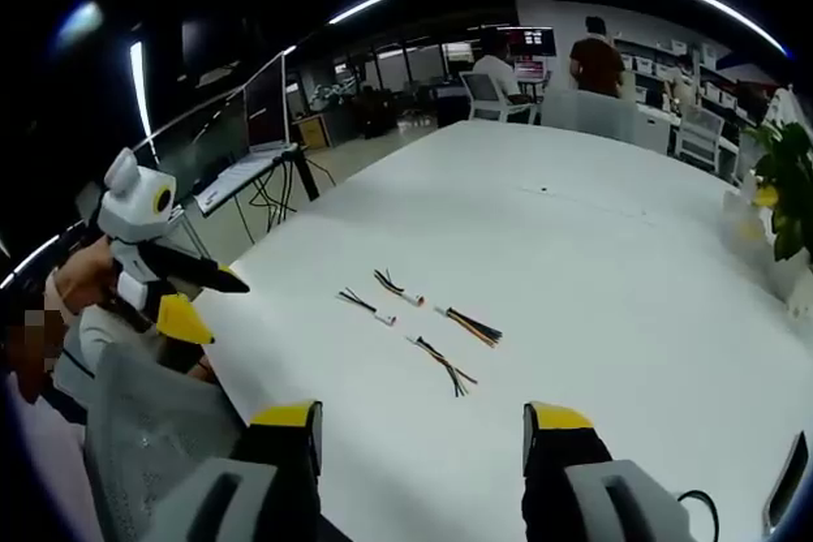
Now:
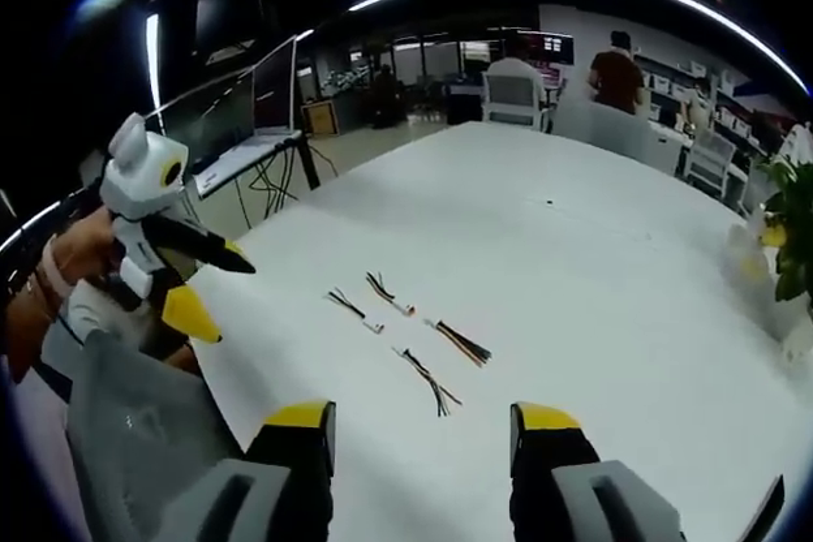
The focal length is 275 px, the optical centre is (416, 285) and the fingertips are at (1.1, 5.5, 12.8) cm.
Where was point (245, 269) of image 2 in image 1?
[240, 288]
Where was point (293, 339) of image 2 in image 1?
[306, 339]
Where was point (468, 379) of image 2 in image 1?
[482, 359]
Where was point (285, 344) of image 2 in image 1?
[299, 345]
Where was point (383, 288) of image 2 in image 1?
[391, 283]
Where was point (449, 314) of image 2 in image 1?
[459, 303]
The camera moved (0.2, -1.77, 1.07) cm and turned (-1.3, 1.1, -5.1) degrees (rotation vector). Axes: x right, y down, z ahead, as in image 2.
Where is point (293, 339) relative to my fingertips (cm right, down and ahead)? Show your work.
In image 1: (306, 339)
Lens distortion: too large to triangulate
Estimated depth ~ 29.9 cm
Right of the camera ~ -14.6 cm
Down from the camera ~ 6.4 cm
Offset = (right, down, depth) - fingertips = (-14.6, 6.4, 29.9) - (1.1, 5.5, 12.8) = (-15.7, 0.9, 17.1) cm
Between the fingers? no
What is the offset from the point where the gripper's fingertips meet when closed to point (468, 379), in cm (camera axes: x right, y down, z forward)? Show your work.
In image 1: (482, 359)
Lens distortion: too large to triangulate
Estimated depth ~ 24.4 cm
Right of the camera ~ 4.9 cm
Down from the camera ~ 8.8 cm
Offset = (right, down, depth) - fingertips = (4.9, 8.8, 24.4) - (1.1, 5.5, 12.8) = (3.8, 3.3, 11.6) cm
Between the fingers? no
